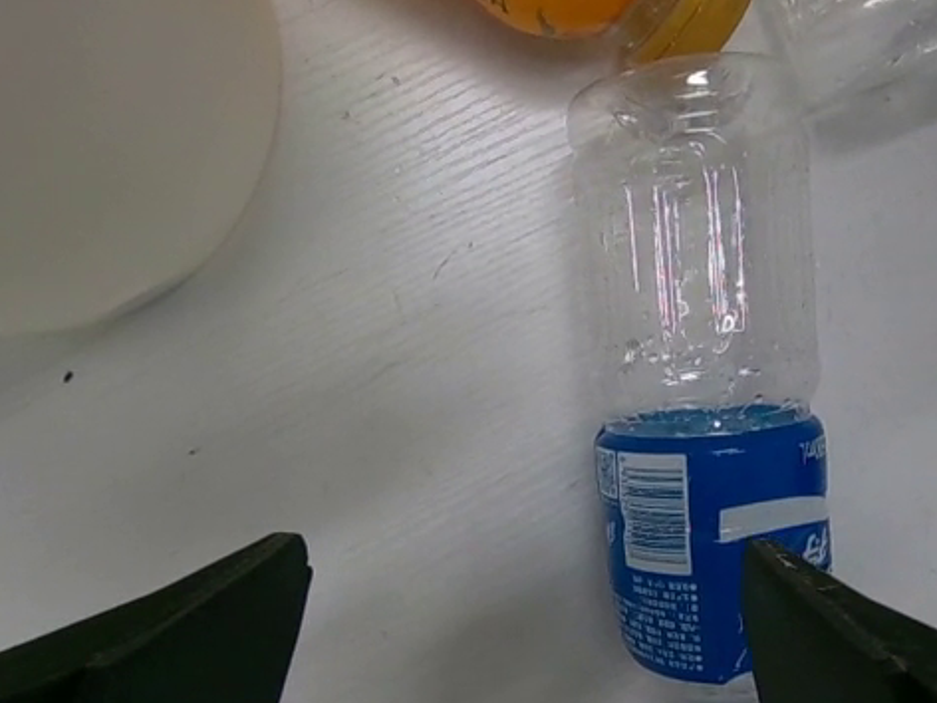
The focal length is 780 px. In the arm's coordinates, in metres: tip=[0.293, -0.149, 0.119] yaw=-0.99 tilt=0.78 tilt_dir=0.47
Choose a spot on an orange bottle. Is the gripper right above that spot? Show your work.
Orange bottle: at (652, 22)
Where the gripper would land: (497, 482)
Error right in the image ~ 0.041 m
Error up in the image ~ 0.131 m
Image right, in the arm's axes = (cos(yaw), sin(yaw)) = (cos(-0.99), sin(-0.99)) = (0.549, -0.836)
Image up, in the arm's axes = (-sin(yaw), cos(yaw)) = (0.836, 0.549)
Move = error right * image right + error up * image up = 0.041 * (0.549, -0.836) + 0.131 * (0.836, 0.549) = (0.132, 0.038) m
Target = tip + move = (0.293, -0.149) + (0.132, 0.038) = (0.425, -0.111) m
Distance to move = sqrt(0.132**2 + 0.038**2) = 0.137 m
Lined up (within 0.02 m)? 0.137 >= 0.02, so no
